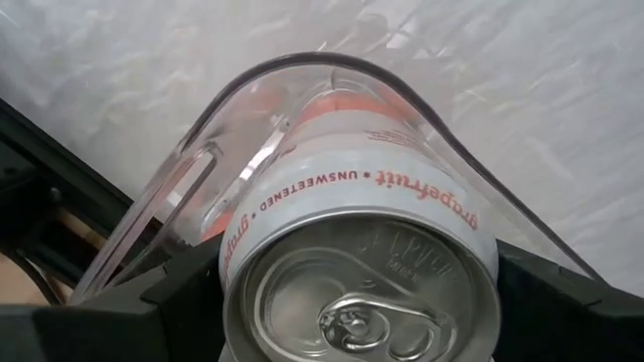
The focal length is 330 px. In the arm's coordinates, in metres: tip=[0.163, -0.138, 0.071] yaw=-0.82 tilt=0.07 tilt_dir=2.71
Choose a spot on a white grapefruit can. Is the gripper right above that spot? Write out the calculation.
White grapefruit can: pixel (360, 266)
Going straight down, the gripper lands at: (354, 240)
Offset right in the image ≈ 0.001 m
Offset up in the image ≈ 0.016 m (measured parallel to the ground, though from here the point appears below the landing spot)
Image right, in the arm's axes = (cos(yaw), sin(yaw)) = (cos(-0.82), sin(-0.82)) = (0.682, -0.731)
Image up, in the arm's axes = (-sin(yaw), cos(yaw)) = (0.731, 0.682)
Move = offset right · image right + offset up · image up = 0.001 · (0.682, -0.731) + 0.016 · (0.731, 0.682) = (0.012, 0.010) m
Target = tip + move = (0.163, -0.138) + (0.012, 0.010) = (0.175, -0.128) m
Distance to move = √(0.012² + 0.010²) = 0.016 m
Lined up (within 0.02 m)? 0.016 < 0.02, so yes
